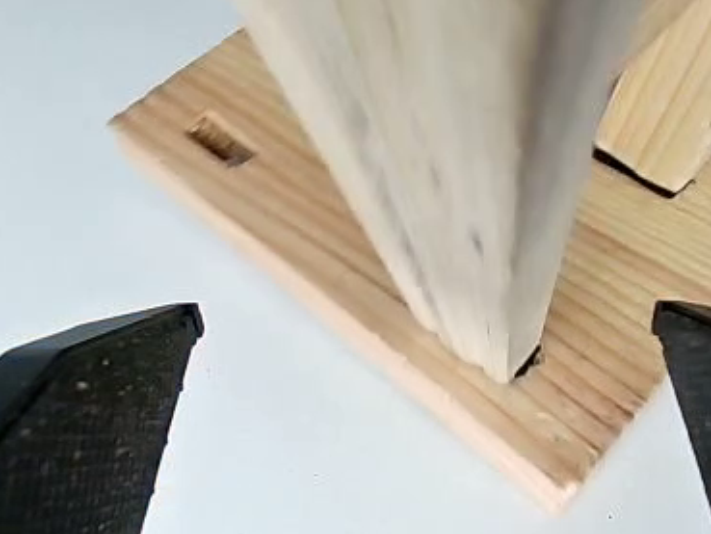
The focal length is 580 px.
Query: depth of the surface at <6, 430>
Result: Approx. 6.0 centimeters
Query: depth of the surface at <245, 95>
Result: Approx. 26.1 centimeters
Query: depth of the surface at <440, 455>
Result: Approx. 18.6 centimeters
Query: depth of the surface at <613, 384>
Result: Approx. 16.9 centimeters
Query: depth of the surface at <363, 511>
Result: Approx. 17.8 centimeters
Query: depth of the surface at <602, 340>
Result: Approx. 17.8 centimeters
